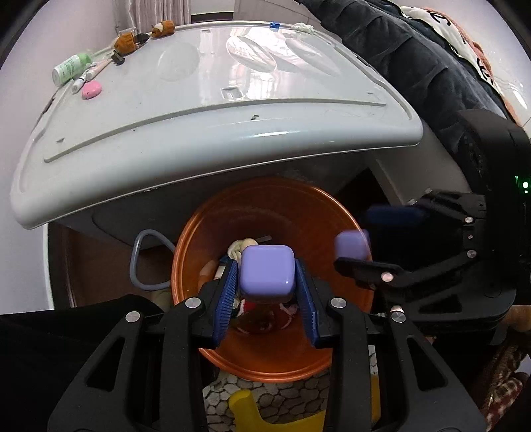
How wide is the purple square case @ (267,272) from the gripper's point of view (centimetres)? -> approximately 3.1 cm
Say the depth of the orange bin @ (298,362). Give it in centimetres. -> approximately 20.2 cm
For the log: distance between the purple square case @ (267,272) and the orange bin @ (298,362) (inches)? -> approximately 7.1 in
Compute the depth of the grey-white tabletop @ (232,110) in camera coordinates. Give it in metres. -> approximately 0.185 m
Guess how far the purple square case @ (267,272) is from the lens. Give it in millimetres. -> approximately 109 mm
